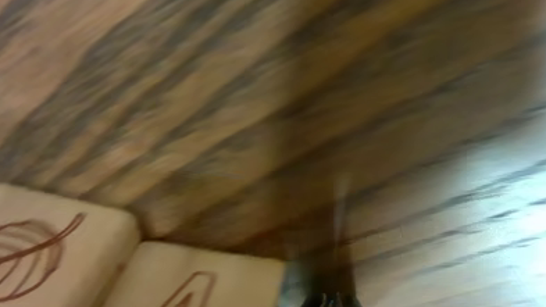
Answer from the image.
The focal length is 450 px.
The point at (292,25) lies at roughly 2.4 inches from the camera.
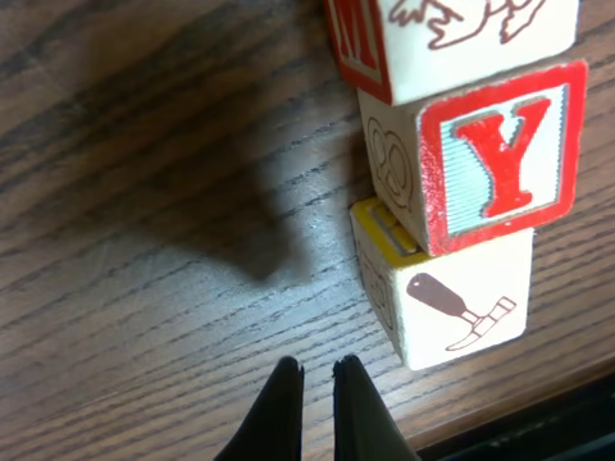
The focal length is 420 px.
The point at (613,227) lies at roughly 4.9 inches from the camera.
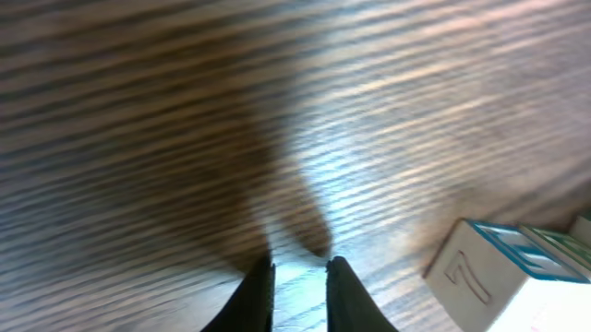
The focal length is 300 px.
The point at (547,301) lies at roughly 3.4 inches from the camera.
